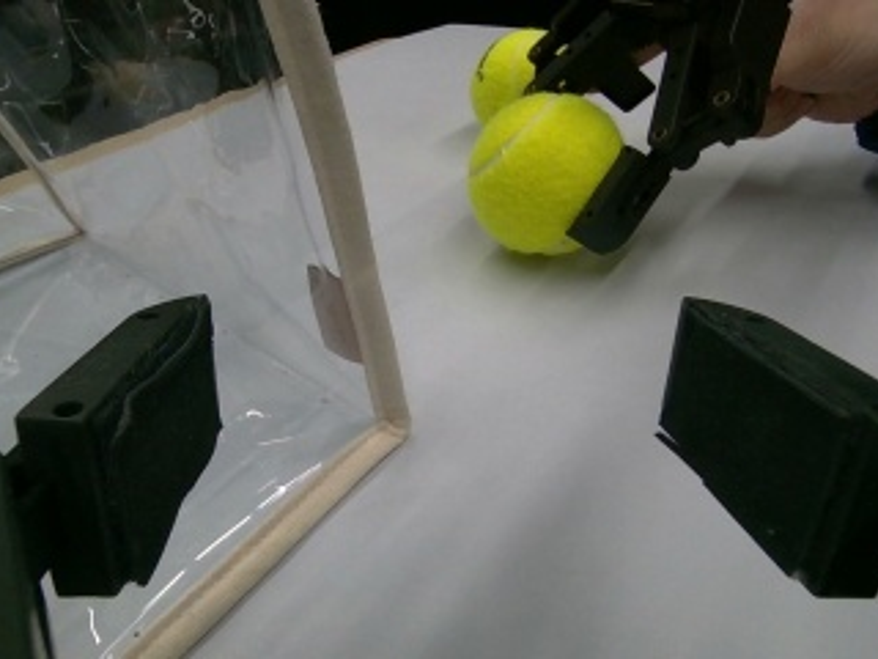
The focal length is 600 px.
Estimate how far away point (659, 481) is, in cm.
17.9
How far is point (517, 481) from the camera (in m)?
0.18
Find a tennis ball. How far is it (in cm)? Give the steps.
Location: (547, 146)
Edge pixels: (507, 245), (569, 95)
Size in pixels = sqrt((569 - 507)^2 + (245 - 95)^2) = 162 px
Physical size: about 6.5 cm
Depth = focal length * physical size / size in pixels = 600 * 6.5 / 162 = 24.1 cm
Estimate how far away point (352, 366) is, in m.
0.20
